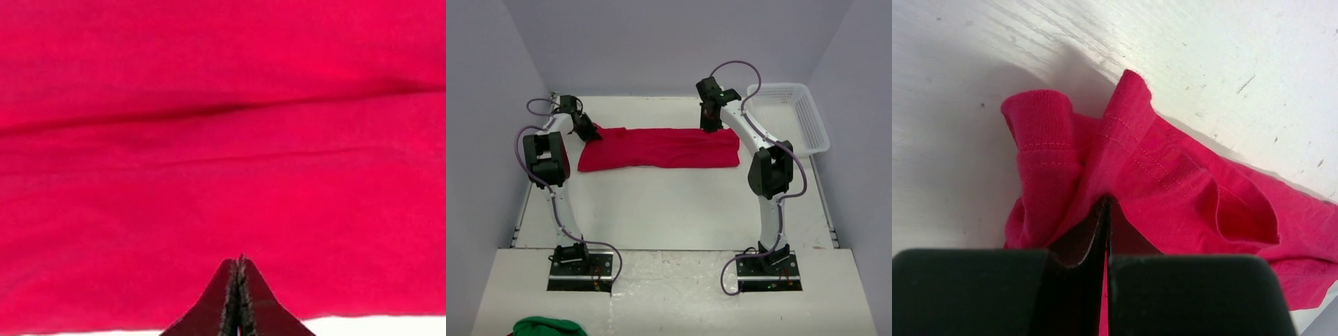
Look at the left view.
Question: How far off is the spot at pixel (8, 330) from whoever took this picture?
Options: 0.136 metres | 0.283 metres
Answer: 0.283 metres

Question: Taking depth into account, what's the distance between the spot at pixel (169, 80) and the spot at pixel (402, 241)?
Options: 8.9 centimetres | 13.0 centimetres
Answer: 13.0 centimetres

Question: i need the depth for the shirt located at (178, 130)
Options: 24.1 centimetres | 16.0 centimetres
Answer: 24.1 centimetres

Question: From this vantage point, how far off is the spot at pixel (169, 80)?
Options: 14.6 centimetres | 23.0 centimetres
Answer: 23.0 centimetres

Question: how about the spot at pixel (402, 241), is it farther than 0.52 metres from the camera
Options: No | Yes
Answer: No

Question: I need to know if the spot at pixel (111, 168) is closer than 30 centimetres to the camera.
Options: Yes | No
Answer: Yes

